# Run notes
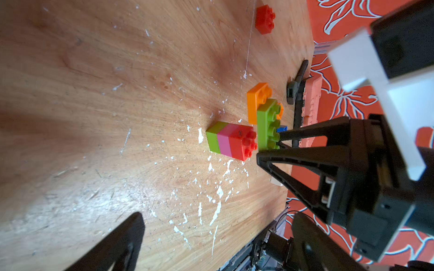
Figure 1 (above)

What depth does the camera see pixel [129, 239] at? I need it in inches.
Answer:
3.4in.
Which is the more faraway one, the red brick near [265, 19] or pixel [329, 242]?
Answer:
The red brick near [265, 19].
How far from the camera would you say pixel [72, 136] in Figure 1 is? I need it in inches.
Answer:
4.4in.
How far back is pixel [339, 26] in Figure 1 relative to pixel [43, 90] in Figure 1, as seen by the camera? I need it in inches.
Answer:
20.9in.
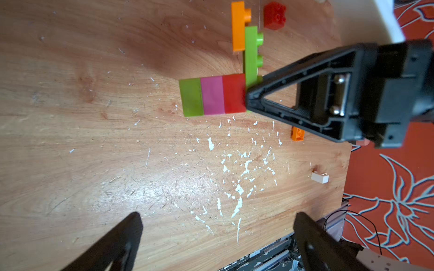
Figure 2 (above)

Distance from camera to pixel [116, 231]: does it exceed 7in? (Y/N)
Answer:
N.
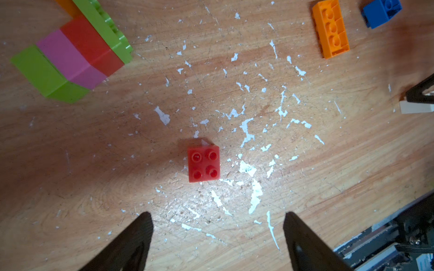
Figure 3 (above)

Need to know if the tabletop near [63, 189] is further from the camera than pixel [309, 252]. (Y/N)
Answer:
Y.
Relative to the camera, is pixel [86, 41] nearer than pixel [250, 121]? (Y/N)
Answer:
Y.
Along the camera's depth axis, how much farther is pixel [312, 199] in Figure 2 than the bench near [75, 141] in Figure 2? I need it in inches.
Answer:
12.5in.
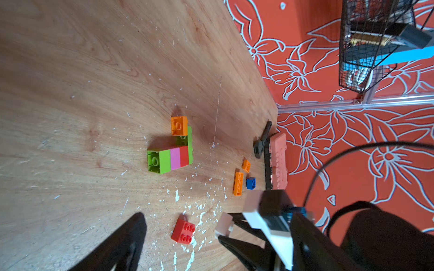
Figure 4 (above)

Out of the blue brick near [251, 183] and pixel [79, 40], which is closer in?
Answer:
Pixel [79, 40].
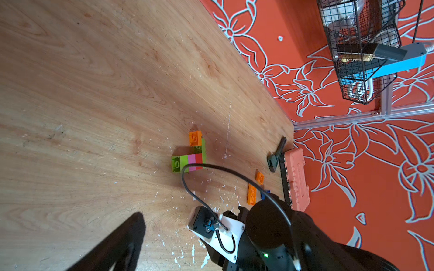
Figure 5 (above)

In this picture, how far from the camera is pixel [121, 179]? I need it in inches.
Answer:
10.3in.
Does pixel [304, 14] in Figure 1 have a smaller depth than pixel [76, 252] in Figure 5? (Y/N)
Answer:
N.
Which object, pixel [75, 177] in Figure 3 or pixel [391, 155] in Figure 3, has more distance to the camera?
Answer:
Pixel [391, 155] in Figure 3.
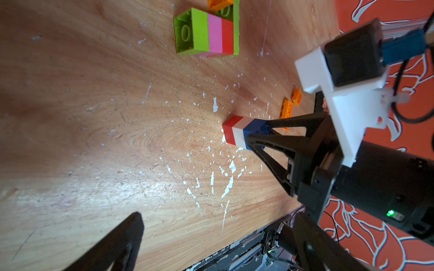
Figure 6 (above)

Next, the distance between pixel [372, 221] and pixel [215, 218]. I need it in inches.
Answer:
27.1in.
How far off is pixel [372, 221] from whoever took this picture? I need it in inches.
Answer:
23.3in.
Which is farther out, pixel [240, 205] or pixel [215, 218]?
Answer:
Pixel [240, 205].
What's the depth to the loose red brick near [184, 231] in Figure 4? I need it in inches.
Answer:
11.2in.
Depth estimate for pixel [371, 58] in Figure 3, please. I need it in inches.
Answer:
9.0in.
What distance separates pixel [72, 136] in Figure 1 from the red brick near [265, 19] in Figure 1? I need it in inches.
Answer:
12.2in.
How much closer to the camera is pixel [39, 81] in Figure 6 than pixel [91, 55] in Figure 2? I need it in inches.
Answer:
2.2in.
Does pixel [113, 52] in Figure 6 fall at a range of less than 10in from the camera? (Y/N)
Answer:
Y.
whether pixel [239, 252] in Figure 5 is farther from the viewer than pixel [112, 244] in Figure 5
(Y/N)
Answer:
Y.
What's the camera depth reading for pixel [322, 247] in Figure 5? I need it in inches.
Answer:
2.6in.
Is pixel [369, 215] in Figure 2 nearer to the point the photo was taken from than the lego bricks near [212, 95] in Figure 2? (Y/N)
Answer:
N.
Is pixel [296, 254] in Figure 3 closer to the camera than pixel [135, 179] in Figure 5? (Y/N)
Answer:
Y.
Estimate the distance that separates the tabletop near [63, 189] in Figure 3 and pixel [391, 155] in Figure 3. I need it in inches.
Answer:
16.8in.
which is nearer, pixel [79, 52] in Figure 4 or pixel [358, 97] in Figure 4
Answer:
Pixel [79, 52] in Figure 4.
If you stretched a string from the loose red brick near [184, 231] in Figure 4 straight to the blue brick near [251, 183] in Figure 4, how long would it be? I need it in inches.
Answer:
11.9in.
